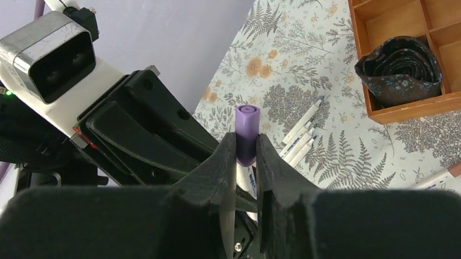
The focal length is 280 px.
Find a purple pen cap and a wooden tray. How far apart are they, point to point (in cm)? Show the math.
Purple pen cap: pixel (247, 112), depth ≈ 13.8 cm
Wooden tray: pixel (452, 6), depth ≈ 37.0 cm
Difference across the image ≈ 30.2 cm
Depth difference = 37.0 − 13.8 = 23.2 cm
Straight-line distance = √(difference across the image² + depth difference²) = √(30.2² + 23.2²) = 38.1 cm
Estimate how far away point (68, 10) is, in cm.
18.1
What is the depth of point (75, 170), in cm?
27.4
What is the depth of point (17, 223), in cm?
3.2
